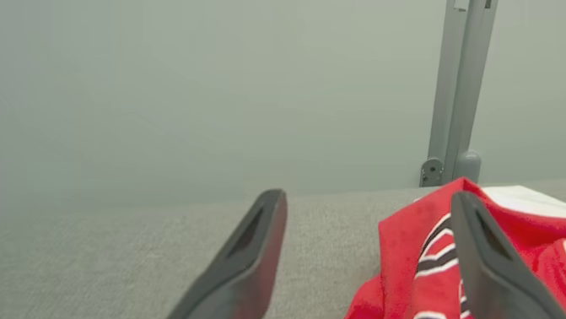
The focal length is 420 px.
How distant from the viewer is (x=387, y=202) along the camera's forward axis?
1.104ft

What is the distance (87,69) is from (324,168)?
0.353m

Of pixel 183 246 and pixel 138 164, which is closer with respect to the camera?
pixel 183 246

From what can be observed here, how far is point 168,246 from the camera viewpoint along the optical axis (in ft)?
1.006

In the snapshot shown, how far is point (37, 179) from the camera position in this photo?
671 mm

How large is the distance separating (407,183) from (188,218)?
43.2 cm

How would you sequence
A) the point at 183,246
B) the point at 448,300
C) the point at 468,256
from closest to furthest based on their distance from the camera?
the point at 468,256 → the point at 448,300 → the point at 183,246

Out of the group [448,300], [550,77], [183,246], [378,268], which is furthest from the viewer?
[550,77]

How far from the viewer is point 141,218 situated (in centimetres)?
34.5

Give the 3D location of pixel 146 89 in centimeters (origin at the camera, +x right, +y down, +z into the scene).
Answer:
(-18.3, -9.7, 60.3)

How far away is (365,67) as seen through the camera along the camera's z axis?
577mm

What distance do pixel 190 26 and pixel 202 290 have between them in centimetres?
53.1

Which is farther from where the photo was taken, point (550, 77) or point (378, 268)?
point (550, 77)

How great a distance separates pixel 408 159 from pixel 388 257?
0.451 metres

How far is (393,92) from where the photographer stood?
1.944 feet

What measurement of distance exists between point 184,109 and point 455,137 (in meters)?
0.415

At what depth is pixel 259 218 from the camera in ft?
0.316

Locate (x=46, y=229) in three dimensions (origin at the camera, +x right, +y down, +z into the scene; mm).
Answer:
(-179, 54, 341)

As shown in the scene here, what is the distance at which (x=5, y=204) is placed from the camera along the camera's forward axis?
69.1 cm

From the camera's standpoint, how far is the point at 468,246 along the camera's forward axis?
0.083 meters

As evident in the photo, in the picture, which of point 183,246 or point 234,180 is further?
point 234,180

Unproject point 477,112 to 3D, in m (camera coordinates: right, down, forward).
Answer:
(0.308, -0.077, 0.614)

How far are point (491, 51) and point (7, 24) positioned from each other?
0.643 metres
